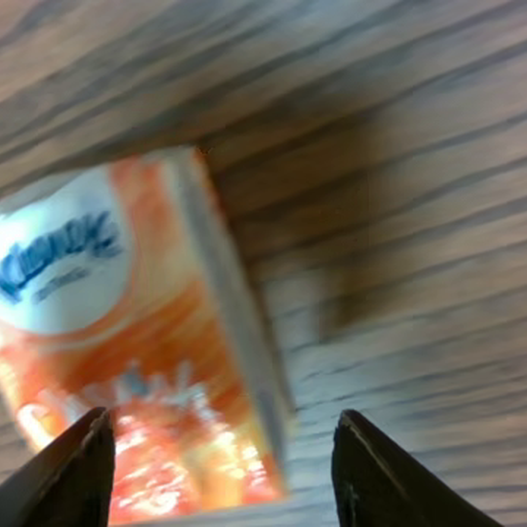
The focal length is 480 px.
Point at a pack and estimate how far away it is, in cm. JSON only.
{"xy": [123, 330], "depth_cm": 8.9}
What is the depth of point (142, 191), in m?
0.083
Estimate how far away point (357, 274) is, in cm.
10.7
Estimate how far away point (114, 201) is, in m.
0.084
